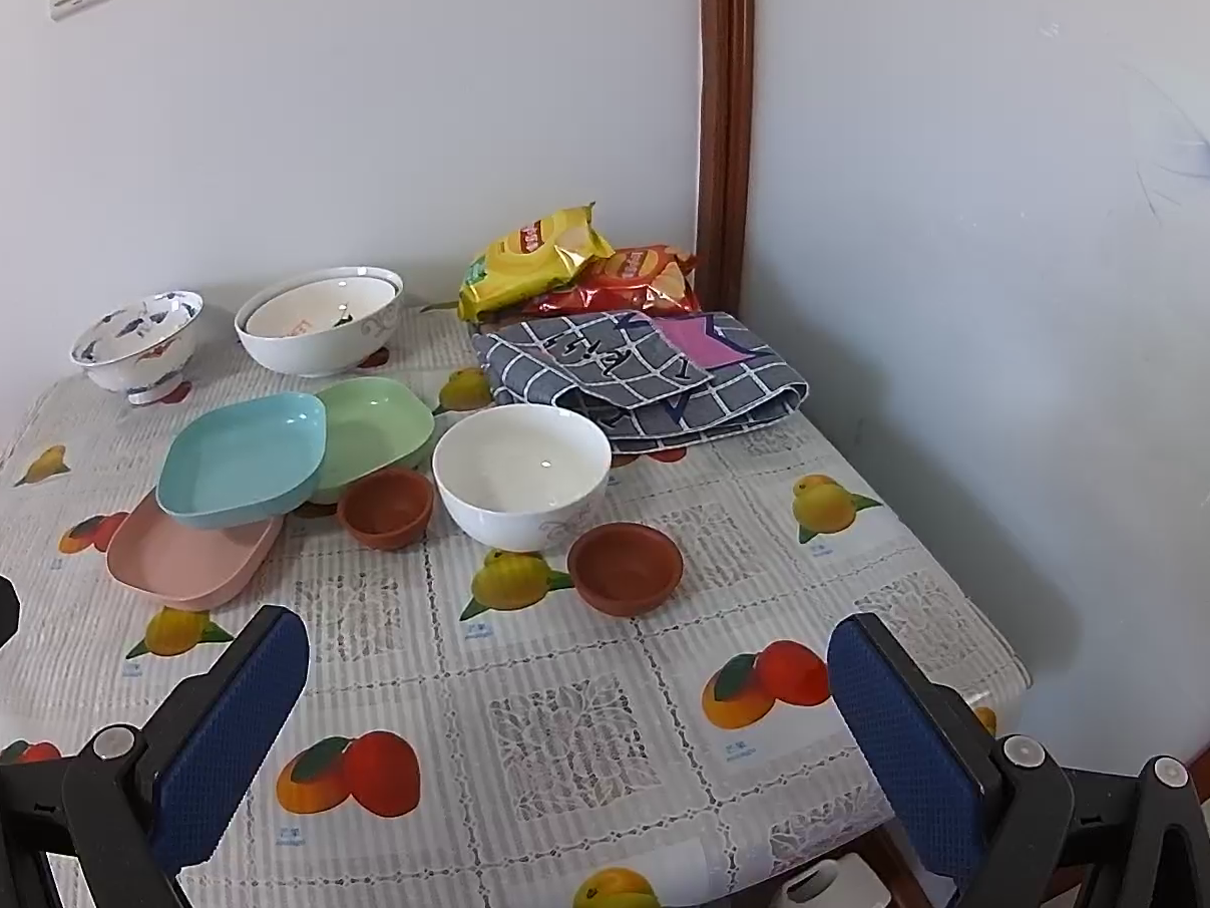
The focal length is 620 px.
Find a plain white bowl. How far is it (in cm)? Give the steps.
Location: (518, 472)
Edges: (434, 477), (607, 477)
Apparent size = 607 - 434 = 173 px
True size ≈ 11.7 cm
Depth = focal length × true size / apparent size = 620 × 11.7 / 173 = 41.9 cm
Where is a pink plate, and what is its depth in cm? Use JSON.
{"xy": [184, 567], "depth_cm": 39.9}
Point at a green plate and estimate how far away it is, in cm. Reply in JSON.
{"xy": [380, 421], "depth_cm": 55.3}
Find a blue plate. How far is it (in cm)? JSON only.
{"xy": [246, 463], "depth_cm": 45.7}
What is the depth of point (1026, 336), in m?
0.409
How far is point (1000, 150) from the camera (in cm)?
38.1
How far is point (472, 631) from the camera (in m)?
0.369
